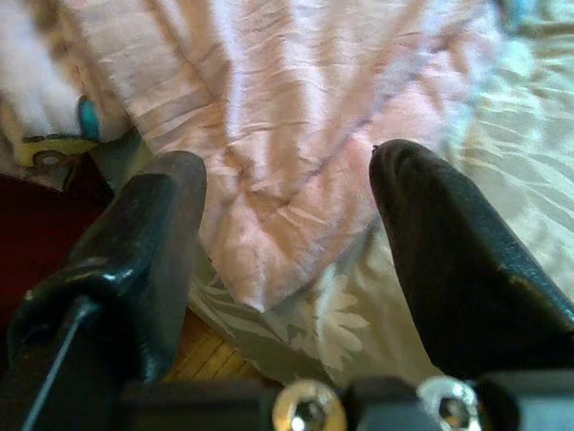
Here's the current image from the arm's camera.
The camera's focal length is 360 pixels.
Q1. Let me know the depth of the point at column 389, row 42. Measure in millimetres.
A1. I'd say 187 millimetres.

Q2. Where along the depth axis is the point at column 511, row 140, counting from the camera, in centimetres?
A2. 18.7 centimetres, roughly.

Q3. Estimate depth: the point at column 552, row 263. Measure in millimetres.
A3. The depth is 155 millimetres.

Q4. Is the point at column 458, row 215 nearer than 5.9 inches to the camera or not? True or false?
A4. True.

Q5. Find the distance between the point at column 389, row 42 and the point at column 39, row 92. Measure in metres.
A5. I'd say 0.180 metres.

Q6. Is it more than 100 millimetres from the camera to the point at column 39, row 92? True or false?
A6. True.

